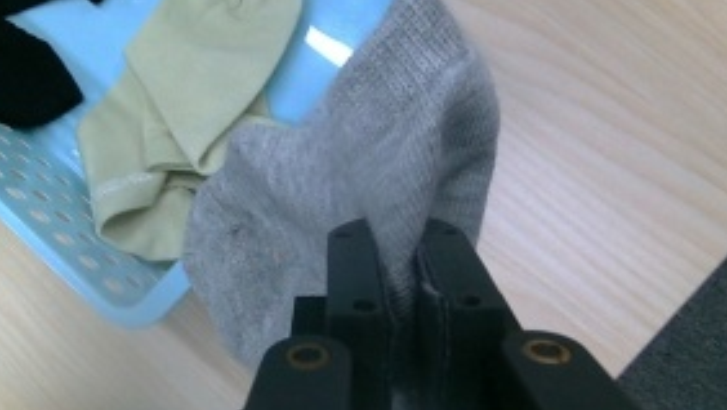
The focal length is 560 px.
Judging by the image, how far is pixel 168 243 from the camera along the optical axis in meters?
0.268

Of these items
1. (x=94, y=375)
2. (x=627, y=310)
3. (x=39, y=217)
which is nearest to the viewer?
(x=39, y=217)

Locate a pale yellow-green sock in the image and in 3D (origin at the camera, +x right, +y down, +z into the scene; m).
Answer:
(184, 88), at (-0.091, -0.059, 0.283)

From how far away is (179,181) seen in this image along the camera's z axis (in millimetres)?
284

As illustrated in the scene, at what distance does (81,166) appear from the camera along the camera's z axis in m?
0.300

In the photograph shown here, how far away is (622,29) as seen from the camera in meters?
0.282

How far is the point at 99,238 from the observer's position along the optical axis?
9.92 inches

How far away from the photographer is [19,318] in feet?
0.989

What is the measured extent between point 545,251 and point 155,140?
0.656 feet

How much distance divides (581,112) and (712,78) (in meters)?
0.062

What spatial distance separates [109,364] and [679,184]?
305mm

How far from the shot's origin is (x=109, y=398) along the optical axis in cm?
29.3

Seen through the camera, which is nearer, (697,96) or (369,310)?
(369,310)

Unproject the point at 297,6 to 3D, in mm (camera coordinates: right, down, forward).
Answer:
(-33, -99, 284)

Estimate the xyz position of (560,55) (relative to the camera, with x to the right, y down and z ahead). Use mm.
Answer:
(97, -74, 284)

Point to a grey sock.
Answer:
(364,199)

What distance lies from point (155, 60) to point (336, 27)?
9.6 centimetres

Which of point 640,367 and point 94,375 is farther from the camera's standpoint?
point 640,367

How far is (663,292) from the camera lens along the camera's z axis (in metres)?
0.270
